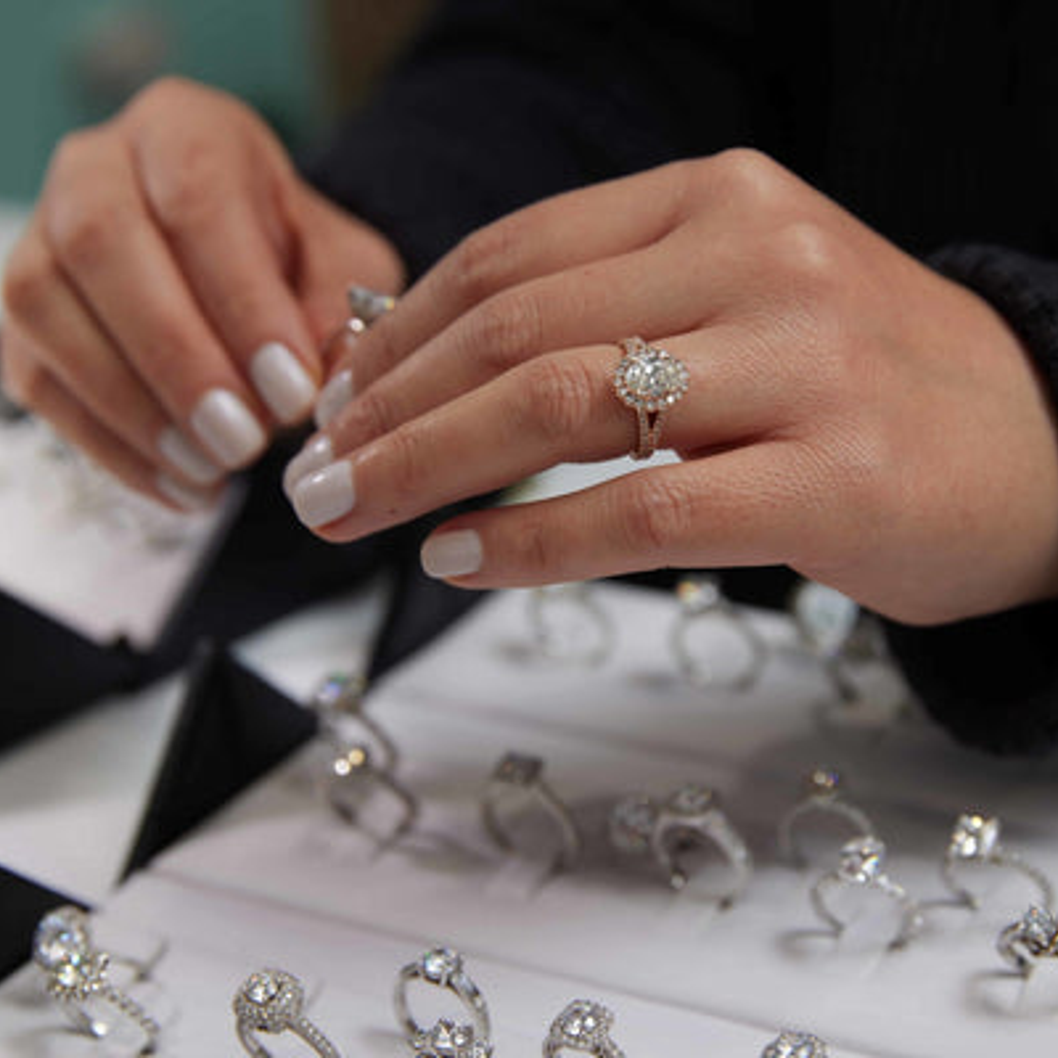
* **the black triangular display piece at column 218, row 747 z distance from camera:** 43.7cm
